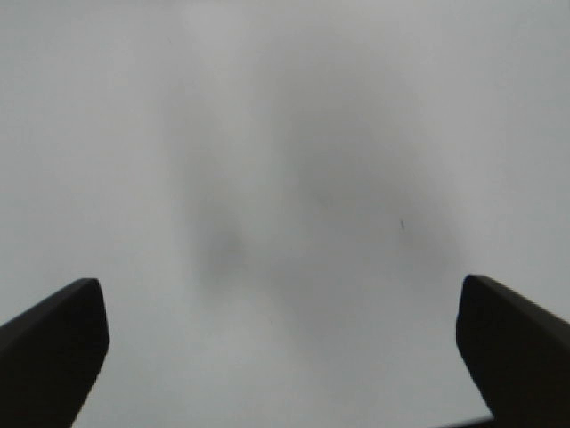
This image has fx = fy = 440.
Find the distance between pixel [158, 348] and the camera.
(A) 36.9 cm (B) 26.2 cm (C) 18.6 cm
(B)
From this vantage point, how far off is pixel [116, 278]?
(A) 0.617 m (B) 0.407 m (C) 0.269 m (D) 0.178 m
(C)
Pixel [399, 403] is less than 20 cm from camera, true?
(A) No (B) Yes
(A)
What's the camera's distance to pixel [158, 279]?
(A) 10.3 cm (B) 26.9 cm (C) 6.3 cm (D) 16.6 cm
(B)
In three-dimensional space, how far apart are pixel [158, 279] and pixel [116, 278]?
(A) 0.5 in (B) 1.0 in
(B)
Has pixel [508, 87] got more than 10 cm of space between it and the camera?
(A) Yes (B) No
(A)
